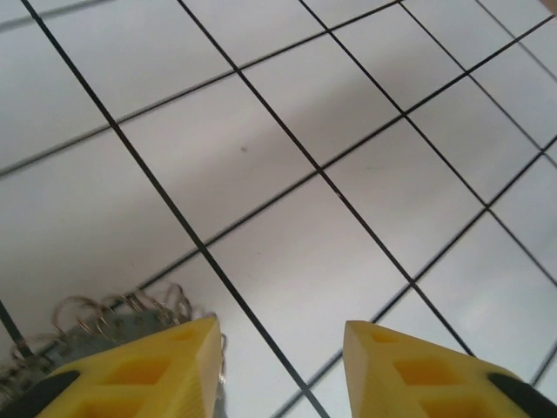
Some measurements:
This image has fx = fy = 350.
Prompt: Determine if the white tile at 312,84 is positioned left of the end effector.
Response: no

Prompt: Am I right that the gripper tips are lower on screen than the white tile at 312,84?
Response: Yes.

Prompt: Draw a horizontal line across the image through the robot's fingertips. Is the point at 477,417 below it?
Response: Yes.

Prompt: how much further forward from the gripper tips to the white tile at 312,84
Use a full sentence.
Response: Looking down the gripper's axis, the fingertips are behind the white tile at 312,84 by 0.222 m.

